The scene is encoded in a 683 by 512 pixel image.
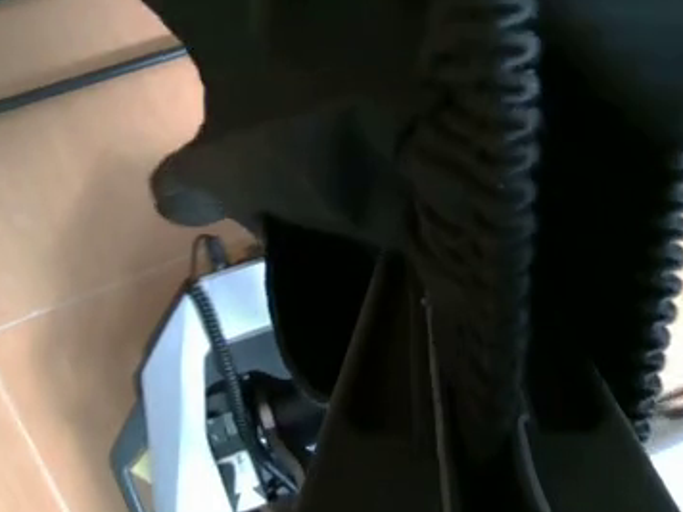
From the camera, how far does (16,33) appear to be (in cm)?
108.5

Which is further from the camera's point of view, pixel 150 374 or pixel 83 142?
pixel 83 142

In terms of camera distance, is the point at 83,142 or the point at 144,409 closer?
the point at 144,409

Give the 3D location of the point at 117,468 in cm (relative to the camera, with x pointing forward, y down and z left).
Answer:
(97.3, 32.3, 33.5)

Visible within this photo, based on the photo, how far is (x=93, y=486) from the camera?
1.15m

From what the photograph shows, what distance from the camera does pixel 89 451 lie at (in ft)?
3.77

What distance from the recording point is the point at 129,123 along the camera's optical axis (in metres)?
1.13

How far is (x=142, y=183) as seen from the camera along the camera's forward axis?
1.14m

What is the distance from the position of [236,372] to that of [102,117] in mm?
514

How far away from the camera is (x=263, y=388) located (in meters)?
0.97

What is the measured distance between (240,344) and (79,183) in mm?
437

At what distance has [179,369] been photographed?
0.91m

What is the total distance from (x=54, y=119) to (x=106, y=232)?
0.20 metres

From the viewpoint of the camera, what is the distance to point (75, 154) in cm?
111.7

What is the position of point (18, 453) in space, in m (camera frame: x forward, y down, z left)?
(1.129, 0.343, 0.556)

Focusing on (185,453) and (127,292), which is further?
(127,292)

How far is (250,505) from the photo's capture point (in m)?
0.98

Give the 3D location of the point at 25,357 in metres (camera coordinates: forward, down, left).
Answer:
(1.125, 0.175, 0.538)

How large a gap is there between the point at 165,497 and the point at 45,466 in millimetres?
352

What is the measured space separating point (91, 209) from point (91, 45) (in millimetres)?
277

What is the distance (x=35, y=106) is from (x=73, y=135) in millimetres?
72
